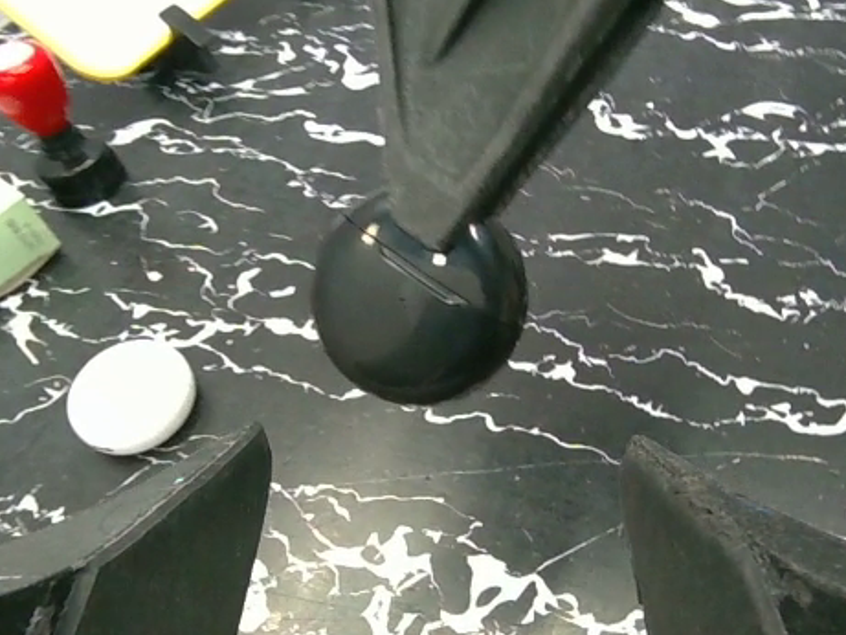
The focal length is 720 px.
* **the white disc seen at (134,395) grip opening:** 0.05 m
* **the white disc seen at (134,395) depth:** 0.28 m
